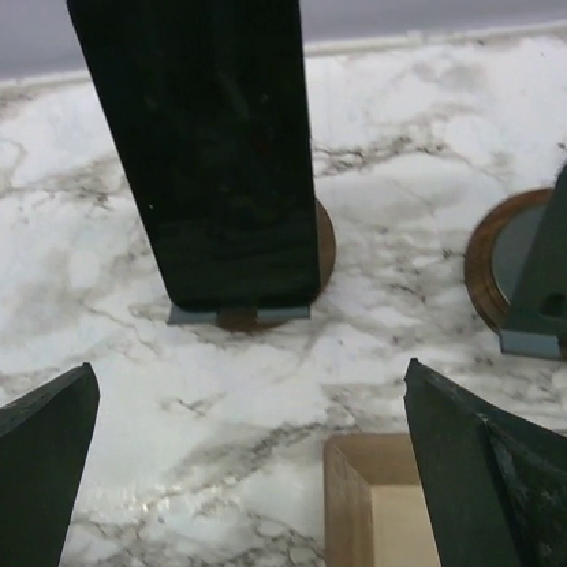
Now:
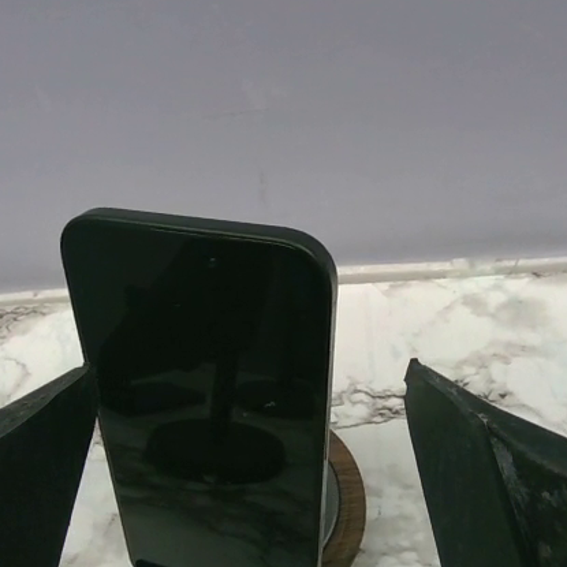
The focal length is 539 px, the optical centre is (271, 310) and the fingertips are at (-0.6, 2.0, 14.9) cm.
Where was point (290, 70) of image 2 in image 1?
out of view
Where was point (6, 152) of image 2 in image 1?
out of view
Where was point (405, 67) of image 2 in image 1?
out of view
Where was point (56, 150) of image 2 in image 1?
out of view
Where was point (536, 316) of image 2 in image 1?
[475, 80]
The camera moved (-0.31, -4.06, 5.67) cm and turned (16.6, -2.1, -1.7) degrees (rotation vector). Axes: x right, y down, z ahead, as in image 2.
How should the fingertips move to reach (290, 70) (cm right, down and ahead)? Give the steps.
Match in image 1: out of view, so can't triangulate
Depth ≈ 23.0 cm
Right of the camera = (x − centre x) × depth ÷ focal length = (290 − 271) × 23.0 ÷ 539 = 0.8 cm
Down from the camera = (y − centre y) × depth ÷ focal length = (70 − 310) × 23.0 ÷ 539 = -10.2 cm
From the fingertips = (right, down, depth) − fingertips = (0.8, -10.2, 23.0) − (-0.6, 2.0, 14.9) = (1.4, -12.2, 8.1) cm
Would the fingertips close on that exact spot? no
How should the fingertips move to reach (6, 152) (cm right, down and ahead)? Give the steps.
Match in image 1: out of view, so can't triangulate
Depth ≈ 27.1 cm
Right of the camera ≈ -13.5 cm
Down from the camera ≈ -8.0 cm
From the fingertips = (right, down, depth) − fingertips = (-13.5, -8.0, 27.1) − (-0.6, 2.0, 14.9) = (-12.9, -10.0, 12.2) cm
Would the fingertips close on that exact spot? no
